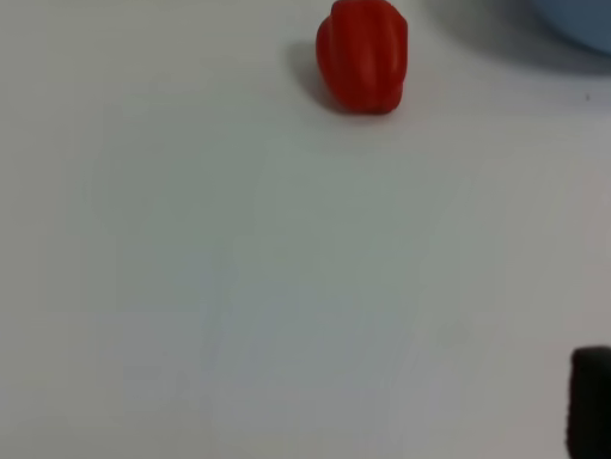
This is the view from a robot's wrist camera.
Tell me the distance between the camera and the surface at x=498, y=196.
50.3 cm
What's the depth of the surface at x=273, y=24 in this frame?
62.0 cm
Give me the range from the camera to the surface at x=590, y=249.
47.6 cm
